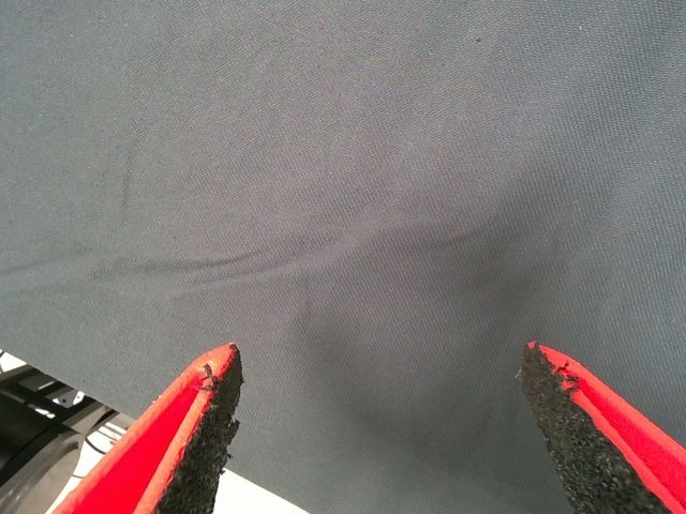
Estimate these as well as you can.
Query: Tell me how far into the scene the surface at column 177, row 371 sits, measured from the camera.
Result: Roughly 0.168m from the viewpoint.
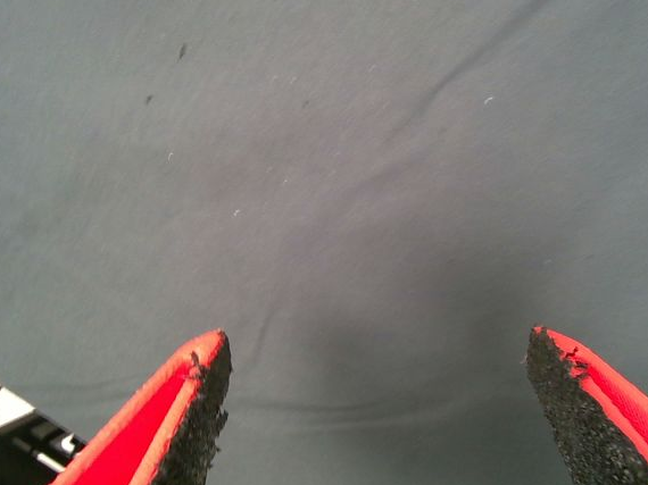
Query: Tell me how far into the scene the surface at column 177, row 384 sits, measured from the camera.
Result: Roughly 0.077m from the viewpoint.
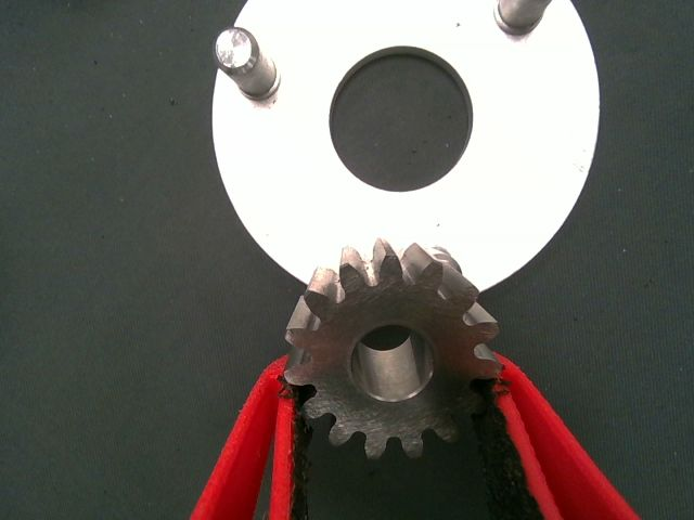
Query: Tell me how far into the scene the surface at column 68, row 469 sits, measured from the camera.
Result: Roughly 0.181m from the viewpoint.
